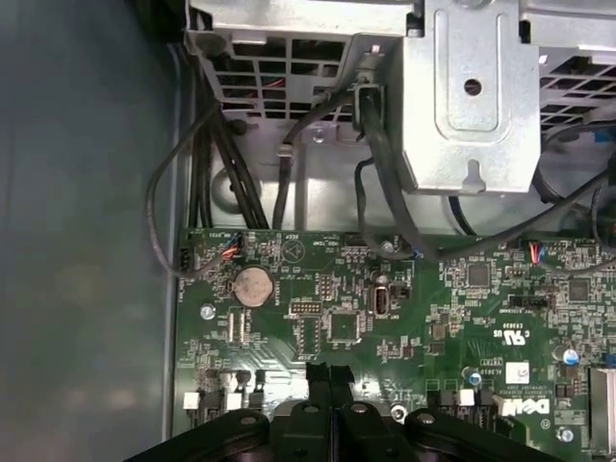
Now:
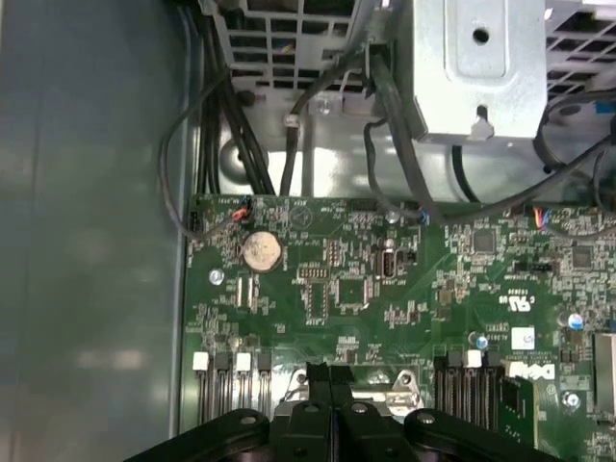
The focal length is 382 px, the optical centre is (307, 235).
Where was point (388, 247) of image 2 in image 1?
[381, 284]
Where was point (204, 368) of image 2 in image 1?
[195, 407]
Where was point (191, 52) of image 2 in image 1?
[181, 83]
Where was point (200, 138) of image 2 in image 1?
[192, 167]
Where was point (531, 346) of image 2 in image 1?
[526, 381]
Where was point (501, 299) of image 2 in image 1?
[496, 333]
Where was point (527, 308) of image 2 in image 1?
[522, 342]
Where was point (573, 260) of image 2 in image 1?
[569, 293]
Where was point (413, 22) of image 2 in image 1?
[403, 73]
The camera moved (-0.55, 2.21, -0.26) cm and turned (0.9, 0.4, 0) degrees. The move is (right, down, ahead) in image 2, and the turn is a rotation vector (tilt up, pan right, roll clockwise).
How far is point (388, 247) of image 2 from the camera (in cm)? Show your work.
Same point in image 1: (381, 284)
Lens distortion: small
Without the rotation = (381, 284) rotated by (-0.9, -0.4, 0) degrees = (378, 290)
Parallax in y = 290 - 247 = 43 px
Pixels from centre = 290 - 235 = 55 px
Depth = (focal length * move down - pixels from centre * move ahead) / parallax = (382 * 2.21 - 55 * (-0.26)) / 43 = (844.22 - (-14.3)) / 43 = 858.52 / 43 = 20.0 cm
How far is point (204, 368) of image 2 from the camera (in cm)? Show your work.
Same point in image 1: (195, 407)
Lens distortion: small
Without the rotation = (195, 407) rotated by (-0.9, -0.4, 0) degrees = (191, 415)
Parallax in y = 415 - 368 = 47 px
Pixels from centre = 415 - 235 = 180 px
Depth = (focal length * move down - pixels from centre * move ahead) / parallax = (382 * 2.21 - 180 * (-0.26)) / 47 = (844.22 - (-46.8)) / 47 = 891.02 / 47 = 19.0 cm
